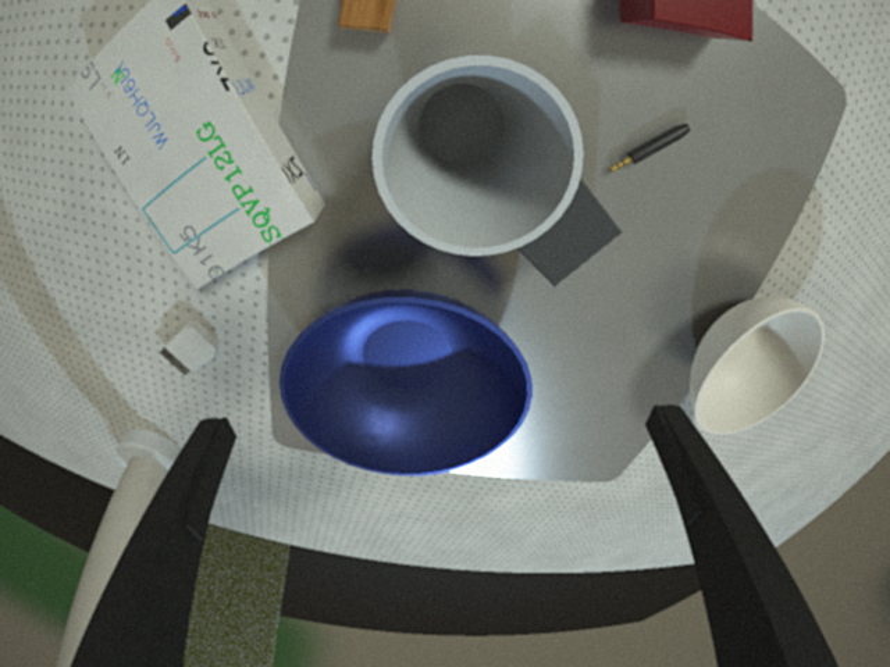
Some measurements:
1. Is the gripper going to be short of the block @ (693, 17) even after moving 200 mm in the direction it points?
No
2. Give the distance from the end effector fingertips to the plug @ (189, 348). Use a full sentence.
Measured at the fingertips, my distance to the plug @ (189, 348) is 234 mm.
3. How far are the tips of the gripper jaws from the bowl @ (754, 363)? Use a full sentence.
Measured at the fingertips, my distance to the bowl @ (754, 363) is 320 mm.
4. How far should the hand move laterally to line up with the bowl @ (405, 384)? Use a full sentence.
The horizontal offset in the image from the tool tip to the bowl @ (405, 384) is 22 mm to the left.
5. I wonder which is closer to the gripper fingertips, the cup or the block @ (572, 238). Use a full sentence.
Out of the cup and the block @ (572, 238), the TCP is closer to the block.
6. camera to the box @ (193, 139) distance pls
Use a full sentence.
In this image, the depth of the box @ (193, 139) is roughly 157 mm.
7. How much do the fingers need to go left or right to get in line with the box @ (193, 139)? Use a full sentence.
Centering the tool tip on the box @ (193, 139) calls for a sideways translation of 113 mm to the left.
